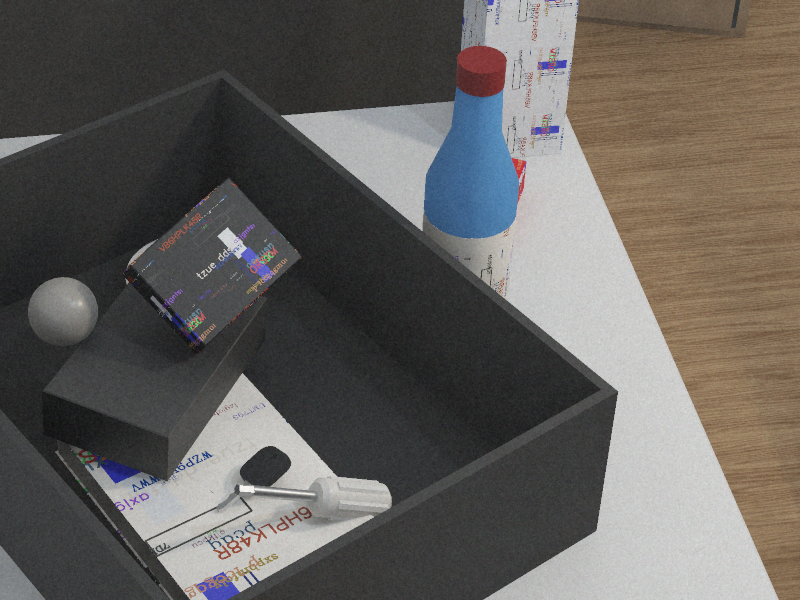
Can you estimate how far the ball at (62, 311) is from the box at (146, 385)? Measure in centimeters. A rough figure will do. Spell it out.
Seven centimetres.

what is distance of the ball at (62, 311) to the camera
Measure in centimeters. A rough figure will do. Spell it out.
One hundred eighteen centimetres.

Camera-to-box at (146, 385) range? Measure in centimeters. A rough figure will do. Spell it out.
One hundred nineteen centimetres.

